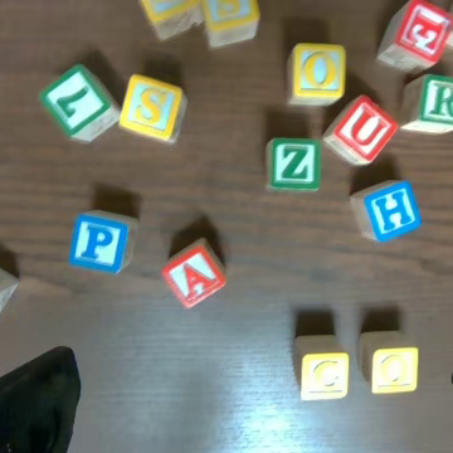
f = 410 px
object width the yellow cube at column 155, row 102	33 mm.
